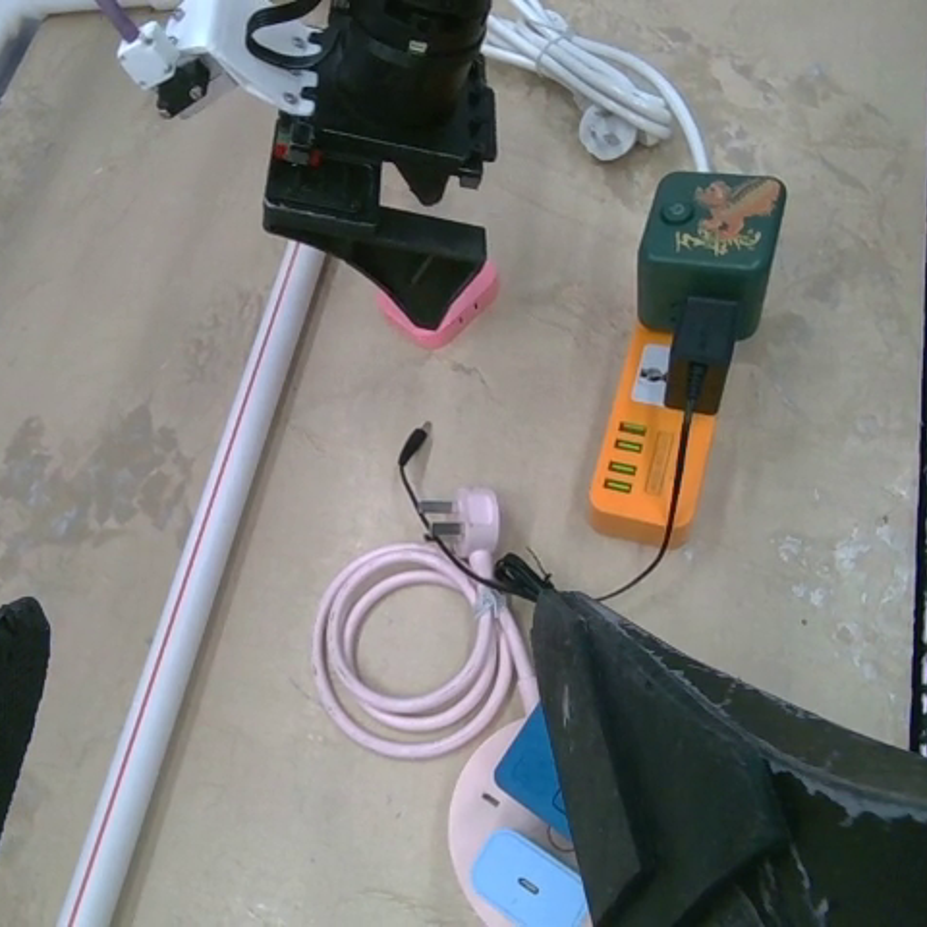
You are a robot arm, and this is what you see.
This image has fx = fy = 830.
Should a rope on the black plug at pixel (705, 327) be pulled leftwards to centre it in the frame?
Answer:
yes
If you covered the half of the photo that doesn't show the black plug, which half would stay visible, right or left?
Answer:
right
